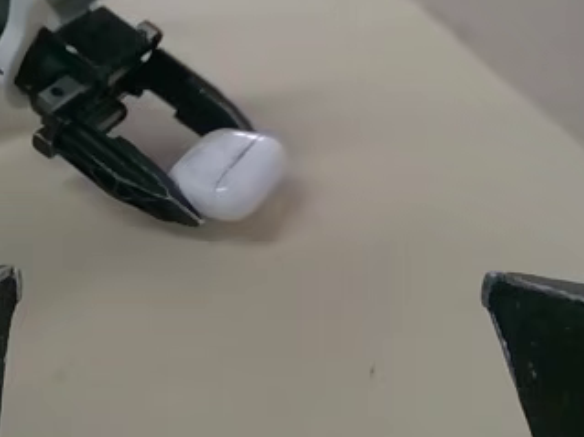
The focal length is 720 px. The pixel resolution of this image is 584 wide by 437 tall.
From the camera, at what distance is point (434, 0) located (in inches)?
18.75

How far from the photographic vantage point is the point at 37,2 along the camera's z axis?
283 mm

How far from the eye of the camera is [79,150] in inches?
11.95

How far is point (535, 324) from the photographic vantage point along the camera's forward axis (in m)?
0.092

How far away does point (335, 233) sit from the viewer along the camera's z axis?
12.47 inches

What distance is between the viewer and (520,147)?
367 mm

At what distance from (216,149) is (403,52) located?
0.548 feet

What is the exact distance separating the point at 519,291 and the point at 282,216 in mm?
233

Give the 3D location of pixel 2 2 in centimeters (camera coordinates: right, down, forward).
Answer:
(-13.2, -9.9, 31.5)

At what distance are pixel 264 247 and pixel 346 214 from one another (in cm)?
4.2

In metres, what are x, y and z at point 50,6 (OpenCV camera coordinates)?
(-0.099, -0.087, 0.283)

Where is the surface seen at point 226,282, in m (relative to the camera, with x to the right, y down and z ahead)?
(-0.028, 0.026, 0.294)

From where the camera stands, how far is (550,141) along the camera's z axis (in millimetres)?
373

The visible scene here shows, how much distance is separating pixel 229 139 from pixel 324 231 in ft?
0.190

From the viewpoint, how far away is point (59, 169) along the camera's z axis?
34.3 centimetres

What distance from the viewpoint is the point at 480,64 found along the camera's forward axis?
1.384 ft
